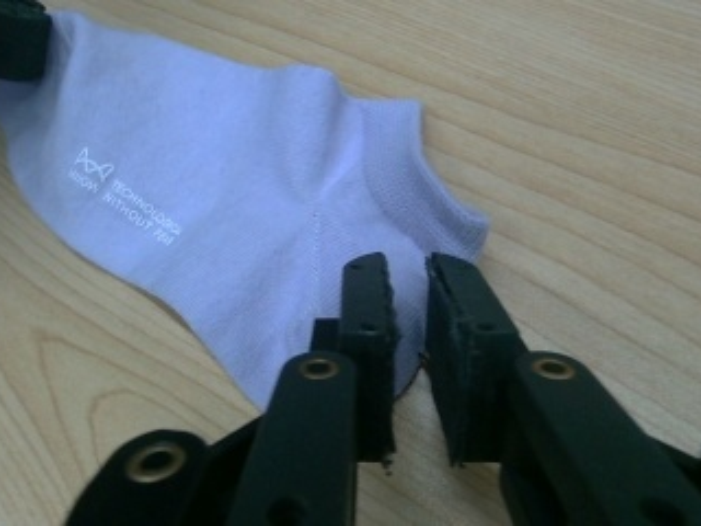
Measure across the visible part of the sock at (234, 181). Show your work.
Physical size ≈ 8.0 cm
Edges: (143, 288), (327, 73)
Size in the image = sqrt((327 - 143)^2 + (288 - 73)^2) = 283 px
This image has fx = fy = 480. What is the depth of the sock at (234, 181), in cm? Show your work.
Depth = focal length * physical size / size in the image = 480 * 8.0 / 283 = 13.6 cm
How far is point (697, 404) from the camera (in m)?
0.10
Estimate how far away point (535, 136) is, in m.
0.13
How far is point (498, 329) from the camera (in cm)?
7.2
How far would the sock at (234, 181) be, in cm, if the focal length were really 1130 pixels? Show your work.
Depth = focal length * physical size / size in the image = 1130 * 8.0 / 283 = 31.9 cm
